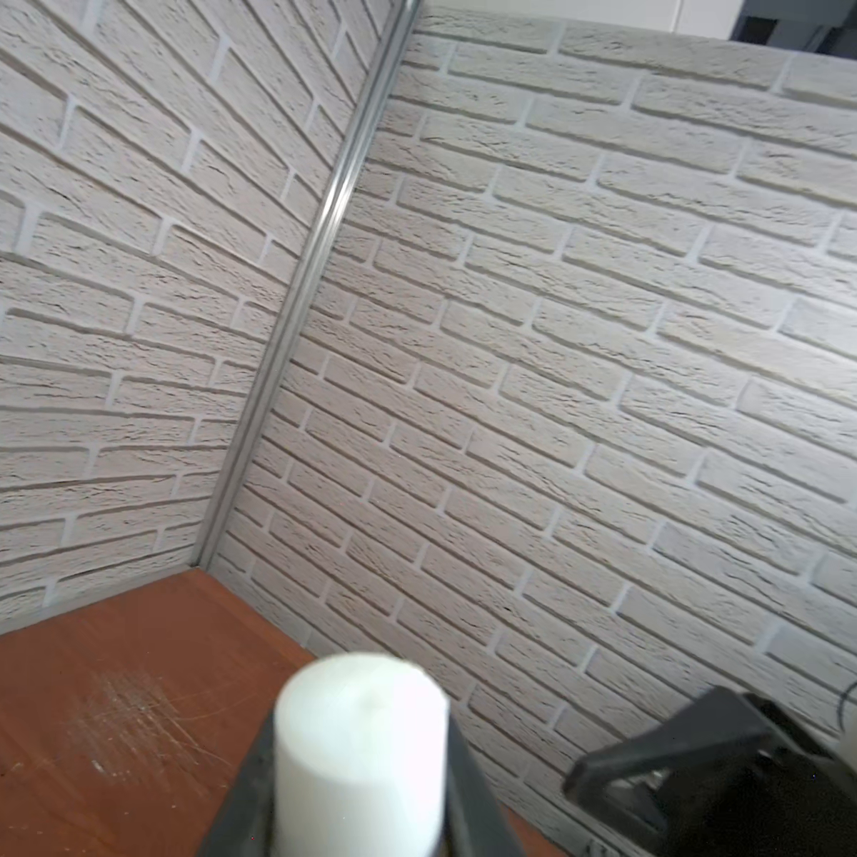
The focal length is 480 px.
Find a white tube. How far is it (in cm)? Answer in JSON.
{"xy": [359, 706], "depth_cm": 6.8}
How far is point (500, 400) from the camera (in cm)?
69.2
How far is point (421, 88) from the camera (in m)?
0.729
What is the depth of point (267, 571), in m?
0.862
